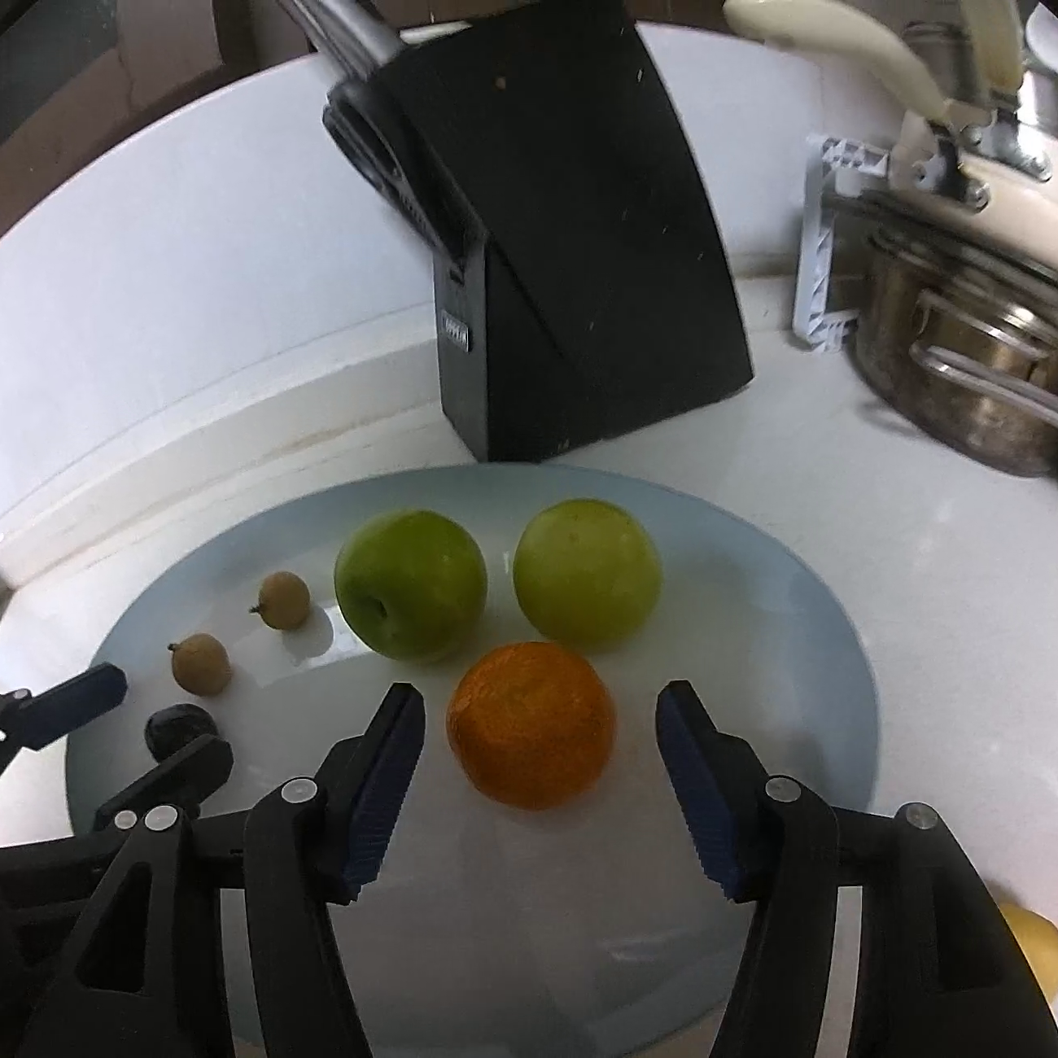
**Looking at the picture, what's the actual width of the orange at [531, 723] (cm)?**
Roughly 4.2 centimeters.

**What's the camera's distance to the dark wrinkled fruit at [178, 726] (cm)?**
Roughly 13.9 centimeters from the viewpoint.

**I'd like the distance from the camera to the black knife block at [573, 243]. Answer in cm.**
17.6 centimeters from the camera.

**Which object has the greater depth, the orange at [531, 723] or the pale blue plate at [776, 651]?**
That's the pale blue plate.

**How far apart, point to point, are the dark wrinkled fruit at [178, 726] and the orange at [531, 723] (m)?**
Looks like 0.132 meters.

